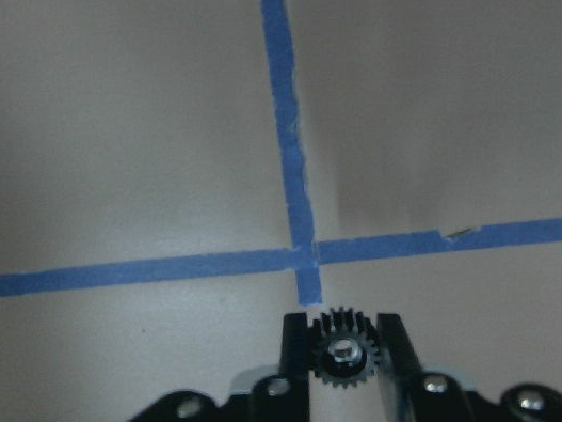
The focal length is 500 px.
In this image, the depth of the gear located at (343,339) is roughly 5.5 in.
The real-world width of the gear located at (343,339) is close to 0.7 in.
